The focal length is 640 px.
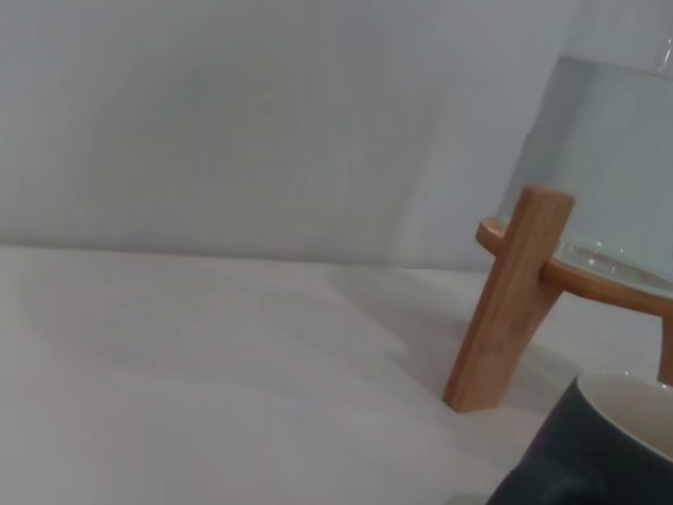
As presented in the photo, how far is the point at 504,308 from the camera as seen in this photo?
0.372 metres

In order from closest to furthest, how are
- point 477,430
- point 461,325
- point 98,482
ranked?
point 98,482, point 477,430, point 461,325

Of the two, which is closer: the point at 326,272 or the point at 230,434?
the point at 230,434

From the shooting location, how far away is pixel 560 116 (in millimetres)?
399

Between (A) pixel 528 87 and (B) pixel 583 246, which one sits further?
(A) pixel 528 87

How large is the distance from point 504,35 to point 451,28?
69mm

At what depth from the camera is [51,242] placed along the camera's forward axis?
1.512 ft

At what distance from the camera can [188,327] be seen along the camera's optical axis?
1.288 ft

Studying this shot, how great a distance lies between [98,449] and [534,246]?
9.66 inches

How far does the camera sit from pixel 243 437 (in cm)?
30.2

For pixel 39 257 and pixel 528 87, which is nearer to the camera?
pixel 39 257

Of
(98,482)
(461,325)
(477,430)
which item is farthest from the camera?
(461,325)

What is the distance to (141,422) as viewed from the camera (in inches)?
11.38

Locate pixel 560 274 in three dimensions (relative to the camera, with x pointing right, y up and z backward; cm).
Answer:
(12.7, -1.3, -36.8)

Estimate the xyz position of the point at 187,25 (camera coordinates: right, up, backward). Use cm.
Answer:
(-10.3, 15.7, -45.0)

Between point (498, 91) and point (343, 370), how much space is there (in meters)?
0.372

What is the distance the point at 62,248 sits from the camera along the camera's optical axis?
1.531ft

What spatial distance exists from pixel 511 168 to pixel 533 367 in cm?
27.2

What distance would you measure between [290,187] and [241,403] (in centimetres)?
26.2

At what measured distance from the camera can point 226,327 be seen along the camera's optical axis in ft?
1.340

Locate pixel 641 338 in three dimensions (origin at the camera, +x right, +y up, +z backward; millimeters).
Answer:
(320, -90, -686)

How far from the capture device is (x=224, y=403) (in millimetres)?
323

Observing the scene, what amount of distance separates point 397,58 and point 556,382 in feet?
0.970
